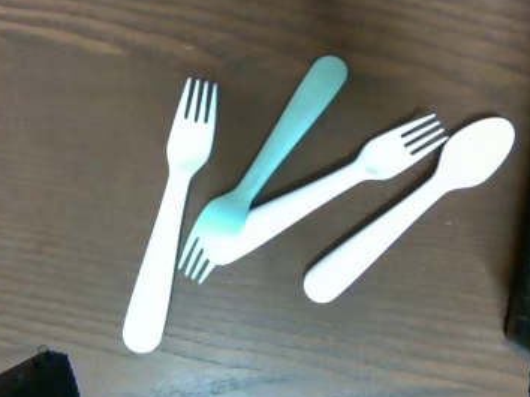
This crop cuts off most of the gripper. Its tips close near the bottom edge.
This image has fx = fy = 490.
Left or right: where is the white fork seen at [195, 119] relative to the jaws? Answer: Left.
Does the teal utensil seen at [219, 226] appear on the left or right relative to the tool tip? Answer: Left.
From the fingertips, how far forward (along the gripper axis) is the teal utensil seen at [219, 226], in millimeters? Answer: 179 mm.
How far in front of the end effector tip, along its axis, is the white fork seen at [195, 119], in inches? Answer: 8.6 in.
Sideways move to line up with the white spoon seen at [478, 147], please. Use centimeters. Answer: 11.3 cm to the right.
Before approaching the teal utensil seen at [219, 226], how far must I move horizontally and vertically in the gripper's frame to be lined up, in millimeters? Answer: 45 mm to the left and 63 mm down.
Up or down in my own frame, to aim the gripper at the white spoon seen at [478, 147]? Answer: Down.
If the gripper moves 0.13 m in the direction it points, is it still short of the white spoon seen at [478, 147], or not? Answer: Yes.
